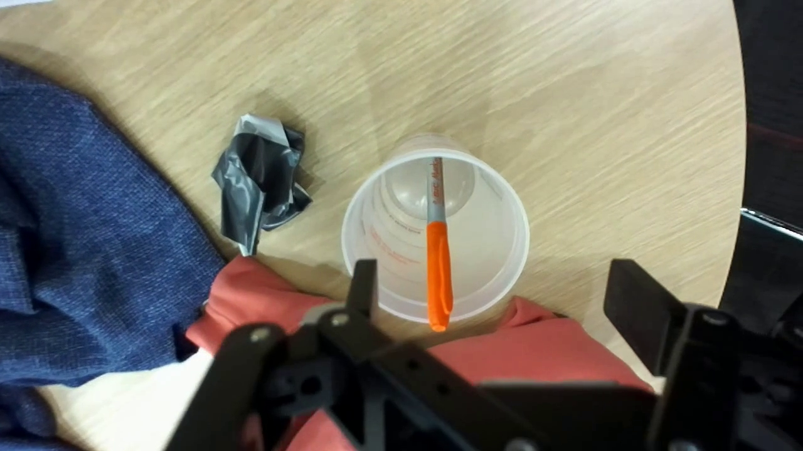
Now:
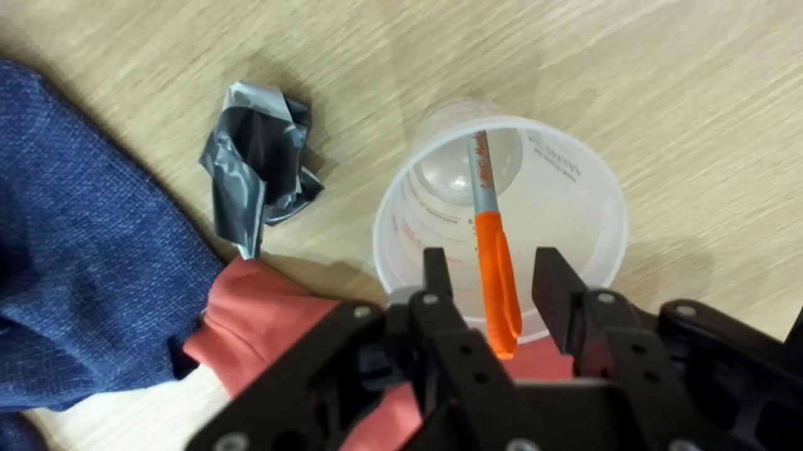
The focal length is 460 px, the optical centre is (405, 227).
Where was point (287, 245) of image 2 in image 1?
[280, 248]
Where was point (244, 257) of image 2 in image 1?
[244, 254]
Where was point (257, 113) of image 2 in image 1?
[261, 138]
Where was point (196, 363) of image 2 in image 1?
[195, 348]
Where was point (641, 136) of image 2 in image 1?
[570, 169]
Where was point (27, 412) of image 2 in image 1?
[43, 389]
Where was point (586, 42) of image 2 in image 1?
[524, 94]
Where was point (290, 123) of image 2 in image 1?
[287, 147]
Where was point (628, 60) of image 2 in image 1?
[557, 109]
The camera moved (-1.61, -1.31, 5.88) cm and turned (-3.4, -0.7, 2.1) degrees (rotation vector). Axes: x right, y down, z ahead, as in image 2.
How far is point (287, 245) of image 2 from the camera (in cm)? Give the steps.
Match in image 1: (280, 248)
Lens distortion: small
Without the rotation = (280, 248) rotated by (3.4, 0.7, -2.1) degrees = (287, 225)
Parallax in y = 225 - 245 = -20 px
Pixels from centre = 225 - 227 = -2 px
Depth = (focal length * move down - pixels from centre * move ahead) / parallax = (460 * (-1.31) - (-2) * 5.88) / (-20) = (-602.6 - (-11.76)) / (-20) = -590.84 / (-20) = 29.5 cm
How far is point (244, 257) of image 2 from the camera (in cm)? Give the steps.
Match in image 1: (244, 254)
Lens distortion: small
Without the rotation = (244, 254) rotated by (3.4, 0.7, -2.1) degrees = (251, 232)
Parallax in y = 232 - 257 = -25 px
Pixels from centre = 232 - 227 = 5 px
Depth = (focal length * move down - pixels from centre * move ahead) / parallax = (460 * (-1.31) - 5 * 5.88) / (-25) = (-602.6 - 29.4) / (-25) = -632 / (-25) = 25.3 cm
